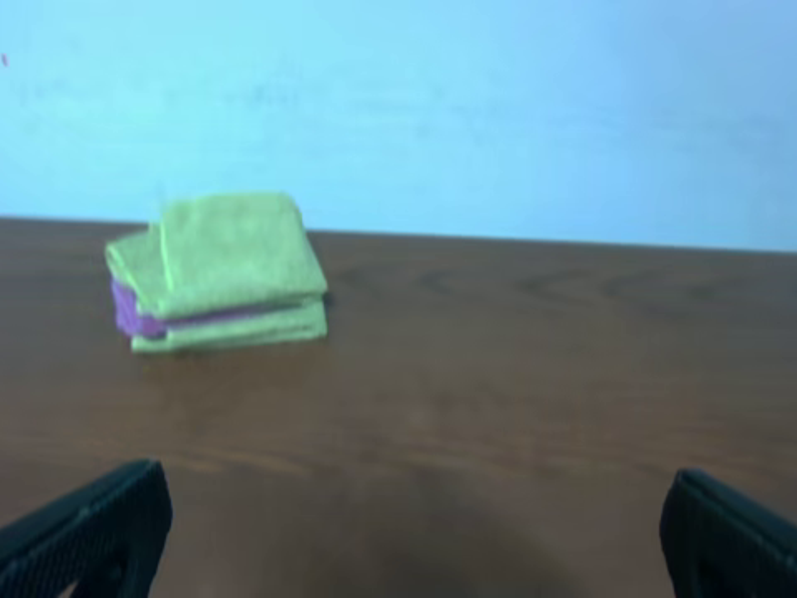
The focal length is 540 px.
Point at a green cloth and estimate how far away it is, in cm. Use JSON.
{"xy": [221, 258], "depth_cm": 47.1}
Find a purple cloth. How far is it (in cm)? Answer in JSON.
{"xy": [136, 324], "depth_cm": 44.5}
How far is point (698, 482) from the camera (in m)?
0.09
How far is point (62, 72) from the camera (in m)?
0.59
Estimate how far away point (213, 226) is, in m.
0.49
